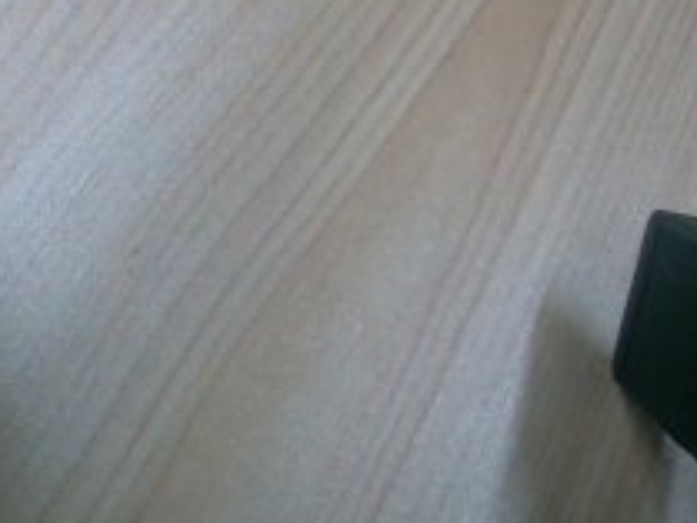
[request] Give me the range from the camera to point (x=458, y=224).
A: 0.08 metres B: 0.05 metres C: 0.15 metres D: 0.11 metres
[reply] D
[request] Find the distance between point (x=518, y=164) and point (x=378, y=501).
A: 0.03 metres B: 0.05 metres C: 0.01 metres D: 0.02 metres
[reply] B
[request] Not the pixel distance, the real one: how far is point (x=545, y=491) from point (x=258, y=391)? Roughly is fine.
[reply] 0.04 metres
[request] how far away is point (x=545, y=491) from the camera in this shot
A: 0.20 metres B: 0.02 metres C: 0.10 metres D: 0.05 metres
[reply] C
